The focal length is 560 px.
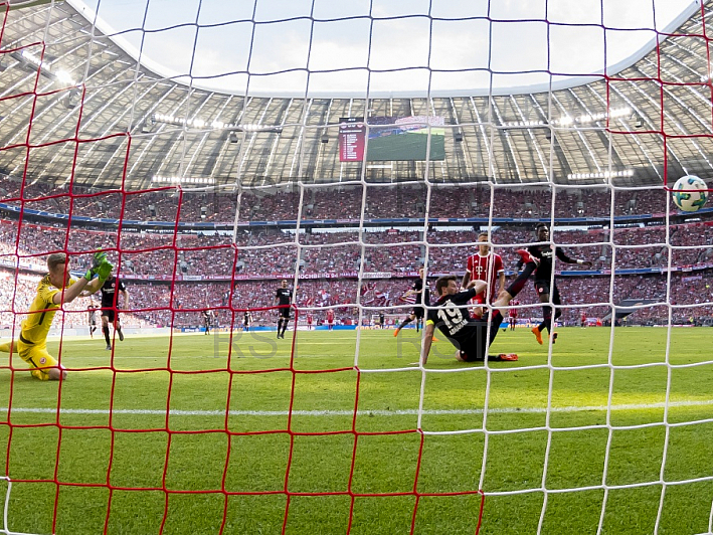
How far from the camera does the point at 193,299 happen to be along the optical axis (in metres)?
31.6

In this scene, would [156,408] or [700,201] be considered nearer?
[156,408]

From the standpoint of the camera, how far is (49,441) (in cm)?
312

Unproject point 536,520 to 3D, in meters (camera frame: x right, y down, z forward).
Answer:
(0.67, 0.94, 2.10)

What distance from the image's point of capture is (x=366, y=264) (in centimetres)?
2800

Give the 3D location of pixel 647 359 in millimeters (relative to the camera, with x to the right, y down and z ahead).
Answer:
(3643, 1153, 7094)

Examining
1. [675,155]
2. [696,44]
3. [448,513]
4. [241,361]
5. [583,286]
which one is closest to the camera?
[448,513]

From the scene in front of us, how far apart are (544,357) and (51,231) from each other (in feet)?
90.5

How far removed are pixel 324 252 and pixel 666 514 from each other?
28089mm

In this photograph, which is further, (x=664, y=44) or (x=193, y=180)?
(x=193, y=180)

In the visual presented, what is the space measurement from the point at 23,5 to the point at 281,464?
3102mm

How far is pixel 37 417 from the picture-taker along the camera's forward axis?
375 cm

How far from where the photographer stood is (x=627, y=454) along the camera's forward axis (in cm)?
277

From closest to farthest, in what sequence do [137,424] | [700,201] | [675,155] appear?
[137,424]
[700,201]
[675,155]

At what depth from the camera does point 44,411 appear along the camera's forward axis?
3.94m

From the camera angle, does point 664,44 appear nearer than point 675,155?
Yes

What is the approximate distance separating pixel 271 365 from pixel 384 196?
87.9 feet

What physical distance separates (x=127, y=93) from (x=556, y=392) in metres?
21.5

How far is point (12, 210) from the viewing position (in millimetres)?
27502

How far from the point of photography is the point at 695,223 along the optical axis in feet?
91.4

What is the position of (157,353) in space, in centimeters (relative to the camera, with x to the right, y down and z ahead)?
(-340, 147, 960)

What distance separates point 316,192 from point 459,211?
8455 millimetres

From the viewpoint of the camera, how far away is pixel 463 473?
2.52m
